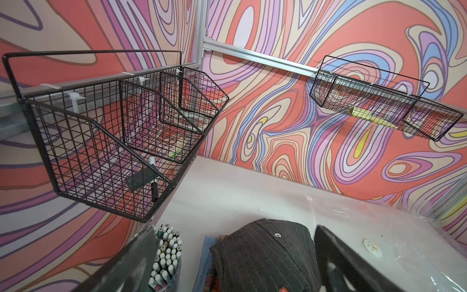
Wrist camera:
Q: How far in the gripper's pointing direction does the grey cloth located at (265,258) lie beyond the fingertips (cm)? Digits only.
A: 9.4
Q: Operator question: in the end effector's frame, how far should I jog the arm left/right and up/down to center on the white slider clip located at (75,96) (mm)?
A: left 185 / up 48
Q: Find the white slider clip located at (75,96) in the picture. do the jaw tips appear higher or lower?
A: lower
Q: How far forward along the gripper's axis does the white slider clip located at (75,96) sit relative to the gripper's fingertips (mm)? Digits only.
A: 130
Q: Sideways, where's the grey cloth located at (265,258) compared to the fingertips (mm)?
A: right 49
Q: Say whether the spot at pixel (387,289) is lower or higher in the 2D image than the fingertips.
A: lower
